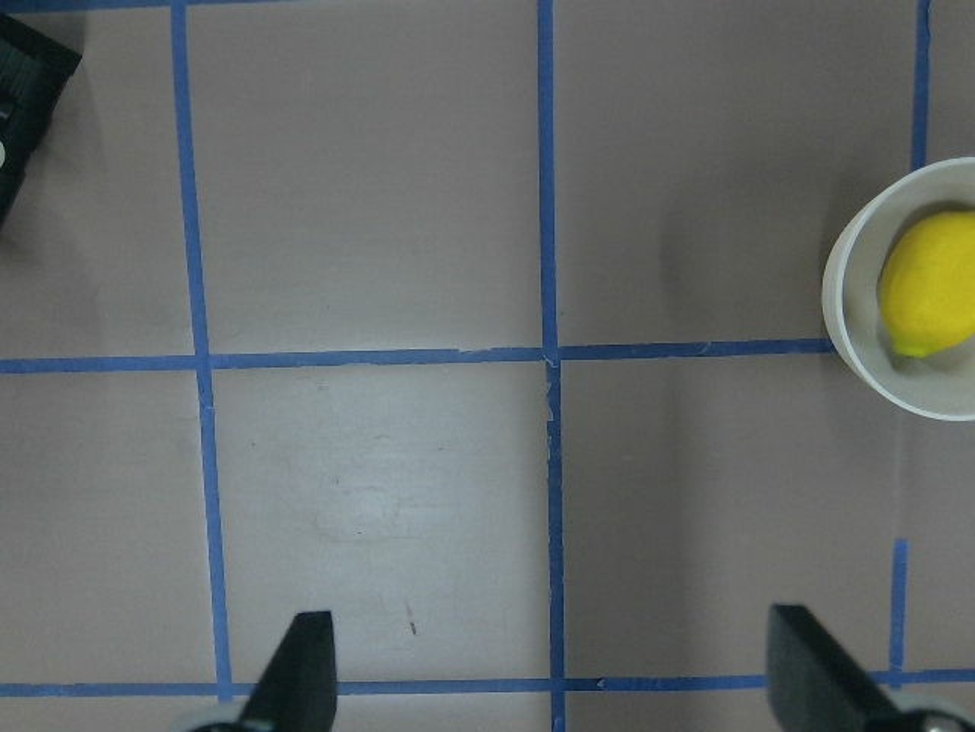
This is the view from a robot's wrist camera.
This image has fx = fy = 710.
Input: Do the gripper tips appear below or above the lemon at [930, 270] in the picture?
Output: below
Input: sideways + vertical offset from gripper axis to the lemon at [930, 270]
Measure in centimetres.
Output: right: 24.7 cm, up: 8.6 cm
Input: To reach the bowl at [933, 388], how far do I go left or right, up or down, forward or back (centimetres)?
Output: right: 27.0 cm, up: 1.2 cm, forward: 29.9 cm
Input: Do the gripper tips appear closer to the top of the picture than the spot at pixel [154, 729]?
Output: yes
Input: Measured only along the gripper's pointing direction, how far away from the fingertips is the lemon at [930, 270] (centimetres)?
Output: 27.3 cm
